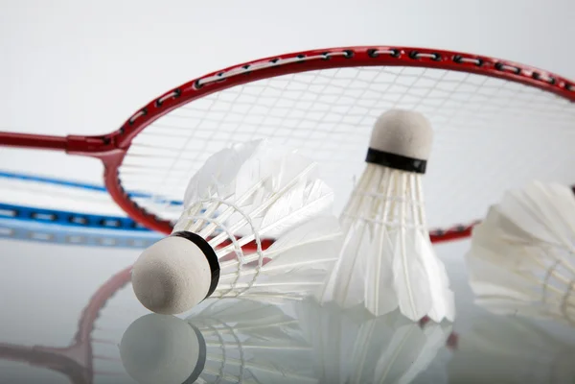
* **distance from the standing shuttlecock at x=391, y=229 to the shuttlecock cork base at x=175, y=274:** 0.102 meters
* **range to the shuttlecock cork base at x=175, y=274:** 0.367 meters
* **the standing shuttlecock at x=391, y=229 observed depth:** 0.433 meters
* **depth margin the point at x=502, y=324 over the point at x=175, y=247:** 0.068 meters
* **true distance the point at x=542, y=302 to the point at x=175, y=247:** 0.172 meters
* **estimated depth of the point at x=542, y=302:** 0.464 meters
